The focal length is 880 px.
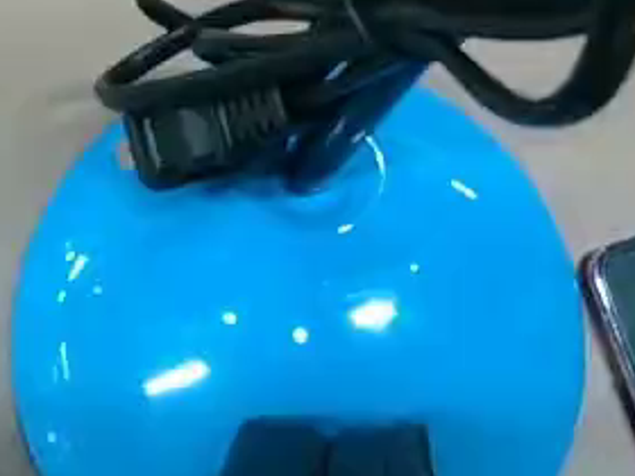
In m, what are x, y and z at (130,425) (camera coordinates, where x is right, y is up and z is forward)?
(-0.041, -0.041, 0.200)

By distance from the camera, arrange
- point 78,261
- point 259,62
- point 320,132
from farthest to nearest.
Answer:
point 78,261 → point 320,132 → point 259,62

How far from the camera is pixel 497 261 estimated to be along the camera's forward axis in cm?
22.6

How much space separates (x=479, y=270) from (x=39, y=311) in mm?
107

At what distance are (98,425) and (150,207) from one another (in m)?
0.049

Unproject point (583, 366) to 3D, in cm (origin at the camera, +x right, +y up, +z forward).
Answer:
(6.9, -3.3, 22.4)

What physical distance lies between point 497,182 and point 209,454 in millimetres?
100

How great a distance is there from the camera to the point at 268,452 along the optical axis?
0.133 meters

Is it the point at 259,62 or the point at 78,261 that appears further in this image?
the point at 78,261

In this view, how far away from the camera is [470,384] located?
0.718 feet

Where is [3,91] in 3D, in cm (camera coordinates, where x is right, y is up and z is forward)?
(-7.5, 3.6, 21.6)

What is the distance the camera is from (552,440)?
21.7 centimetres

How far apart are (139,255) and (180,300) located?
0.014 m

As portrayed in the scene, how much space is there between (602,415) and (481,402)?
38mm

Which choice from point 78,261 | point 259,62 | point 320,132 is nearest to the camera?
point 259,62

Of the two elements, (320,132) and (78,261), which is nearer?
(320,132)

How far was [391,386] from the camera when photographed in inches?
8.54

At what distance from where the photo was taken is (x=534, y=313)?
0.225 m

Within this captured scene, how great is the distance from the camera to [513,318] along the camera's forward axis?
8.82 inches

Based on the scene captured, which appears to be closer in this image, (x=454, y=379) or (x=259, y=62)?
(x=259, y=62)

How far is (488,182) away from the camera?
22.9 centimetres

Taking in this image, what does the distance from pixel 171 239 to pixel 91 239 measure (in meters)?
0.018

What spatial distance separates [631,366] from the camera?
0.757ft
